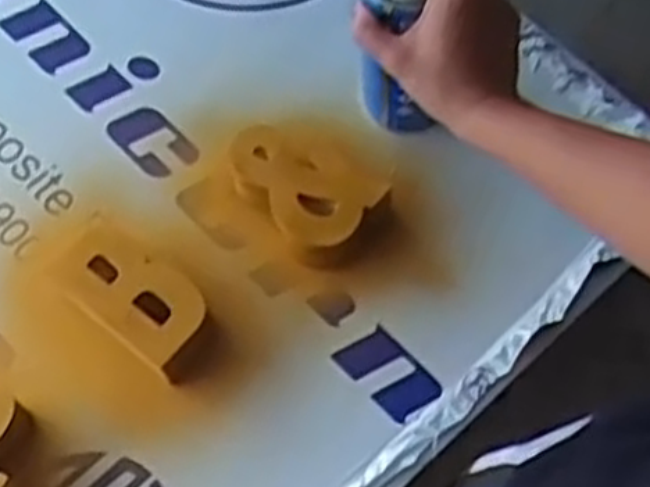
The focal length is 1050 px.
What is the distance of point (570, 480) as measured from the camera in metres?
0.49

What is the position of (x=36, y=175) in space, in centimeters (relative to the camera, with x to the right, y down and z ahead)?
(-22.2, -5.2, 81.9)

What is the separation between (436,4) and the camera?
66.7 centimetres

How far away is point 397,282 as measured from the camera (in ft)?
2.53

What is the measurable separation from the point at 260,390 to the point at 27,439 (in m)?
0.16

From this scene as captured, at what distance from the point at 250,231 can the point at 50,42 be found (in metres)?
0.25

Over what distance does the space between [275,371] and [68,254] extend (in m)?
0.17

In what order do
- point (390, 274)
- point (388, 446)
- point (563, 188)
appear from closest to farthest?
point (563, 188)
point (388, 446)
point (390, 274)

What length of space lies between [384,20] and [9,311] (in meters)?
0.34

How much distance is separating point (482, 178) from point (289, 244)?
16.0cm

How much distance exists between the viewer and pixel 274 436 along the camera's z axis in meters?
0.72

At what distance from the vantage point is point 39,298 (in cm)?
75.1

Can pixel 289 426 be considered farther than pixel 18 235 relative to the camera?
No

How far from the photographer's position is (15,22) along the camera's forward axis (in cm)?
88.0

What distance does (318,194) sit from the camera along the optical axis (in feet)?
2.48

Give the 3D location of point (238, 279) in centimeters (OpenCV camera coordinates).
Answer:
(-6.3, 2.6, 76.8)

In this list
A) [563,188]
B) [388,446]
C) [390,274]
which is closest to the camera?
[563,188]

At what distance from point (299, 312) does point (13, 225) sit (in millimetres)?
230

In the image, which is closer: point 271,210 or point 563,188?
point 563,188

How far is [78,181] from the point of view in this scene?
0.81 metres

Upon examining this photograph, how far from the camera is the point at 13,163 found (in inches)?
32.59

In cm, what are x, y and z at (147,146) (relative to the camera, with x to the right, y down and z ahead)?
(-13.8, -7.5, 82.6)

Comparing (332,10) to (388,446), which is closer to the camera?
(388,446)
